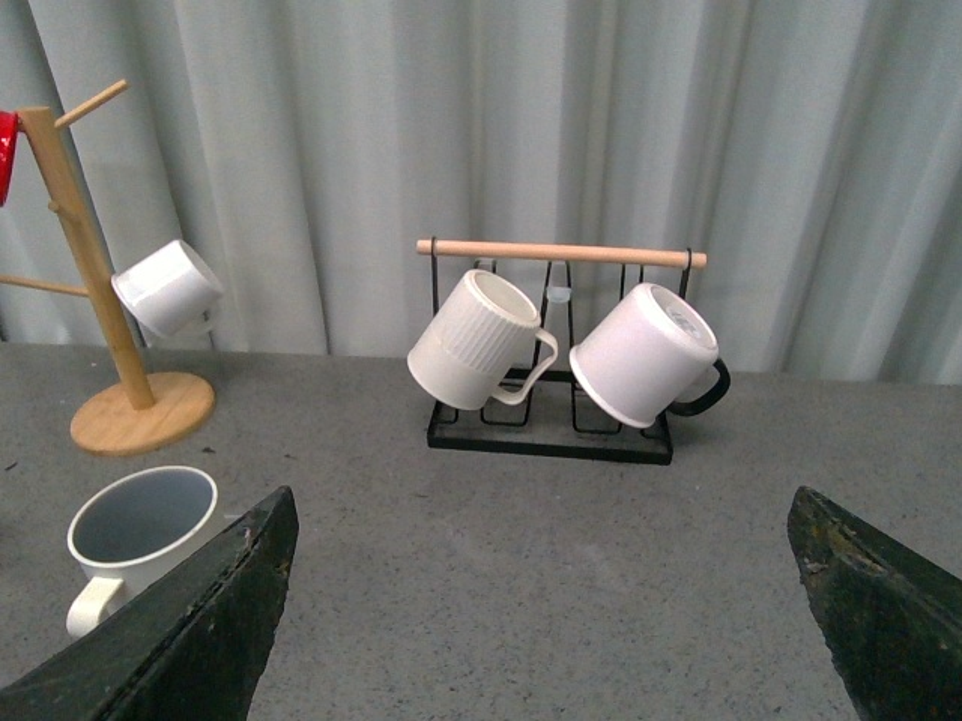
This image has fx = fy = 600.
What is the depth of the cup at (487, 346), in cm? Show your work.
Actual size ~ 11.4 cm
Edge pixels: (447, 405), (523, 296)
Size in pixels = sqrt((523 - 447)**2 + (405 - 296)**2) = 133 px
Depth = focal length * actual size / size in pixels = 600 * 11.4 / 133 = 51.4 cm
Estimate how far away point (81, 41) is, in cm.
53.5
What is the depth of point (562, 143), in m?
0.572
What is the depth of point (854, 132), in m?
0.576
